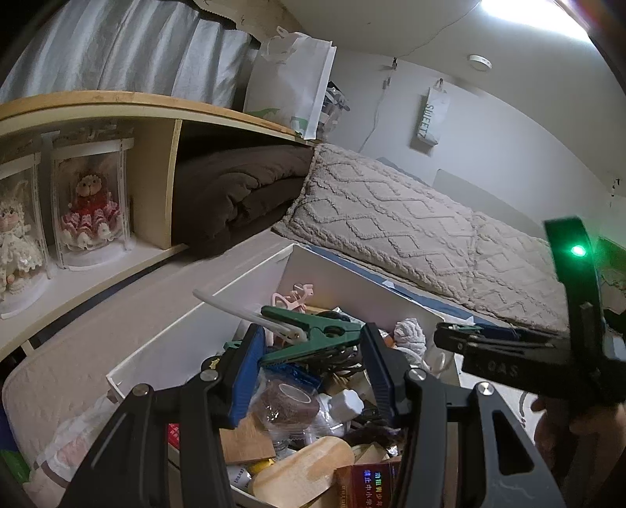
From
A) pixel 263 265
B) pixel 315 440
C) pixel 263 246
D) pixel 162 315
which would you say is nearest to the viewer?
pixel 315 440

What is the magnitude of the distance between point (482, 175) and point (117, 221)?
1.46m

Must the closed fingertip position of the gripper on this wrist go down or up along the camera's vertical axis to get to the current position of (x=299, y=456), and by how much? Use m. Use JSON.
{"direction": "down", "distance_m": 0.099}

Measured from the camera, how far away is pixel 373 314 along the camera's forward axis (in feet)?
1.15

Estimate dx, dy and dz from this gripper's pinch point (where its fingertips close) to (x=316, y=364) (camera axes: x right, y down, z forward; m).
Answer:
(0.006, 0.058, 0.090)

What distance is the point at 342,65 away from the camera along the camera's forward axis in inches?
38.01

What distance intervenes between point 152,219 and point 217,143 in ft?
1.06

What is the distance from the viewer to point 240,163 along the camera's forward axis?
46.6 centimetres

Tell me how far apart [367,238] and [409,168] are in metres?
0.69

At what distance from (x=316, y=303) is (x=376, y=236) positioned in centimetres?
40.3

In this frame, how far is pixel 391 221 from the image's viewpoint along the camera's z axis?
0.70 m

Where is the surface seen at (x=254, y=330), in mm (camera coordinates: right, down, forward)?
(-27, 29, 109)

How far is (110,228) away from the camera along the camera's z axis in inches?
12.30

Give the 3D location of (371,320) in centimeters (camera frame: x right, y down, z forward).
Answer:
(9.2, 7.9, 35.3)

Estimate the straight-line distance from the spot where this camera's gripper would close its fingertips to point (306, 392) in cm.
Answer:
9.3

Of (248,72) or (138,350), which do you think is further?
(248,72)

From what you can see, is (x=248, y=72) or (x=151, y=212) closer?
(x=151, y=212)

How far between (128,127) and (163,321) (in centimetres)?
34.2

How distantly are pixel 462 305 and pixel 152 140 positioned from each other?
3.016 feet

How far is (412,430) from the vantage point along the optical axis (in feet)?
0.17

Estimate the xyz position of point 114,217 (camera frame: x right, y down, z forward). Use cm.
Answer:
(-34.9, -9.1, 31.7)

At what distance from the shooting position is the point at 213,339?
0.22m

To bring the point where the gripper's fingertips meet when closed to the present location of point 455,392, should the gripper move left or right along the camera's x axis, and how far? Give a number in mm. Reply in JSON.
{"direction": "right", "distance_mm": 52}

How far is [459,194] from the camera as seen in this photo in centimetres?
105.0

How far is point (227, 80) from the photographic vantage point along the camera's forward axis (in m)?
0.62

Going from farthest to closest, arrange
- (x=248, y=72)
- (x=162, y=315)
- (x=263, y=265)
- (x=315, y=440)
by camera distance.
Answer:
1. (x=248, y=72)
2. (x=162, y=315)
3. (x=263, y=265)
4. (x=315, y=440)

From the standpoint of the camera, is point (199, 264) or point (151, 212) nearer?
point (151, 212)
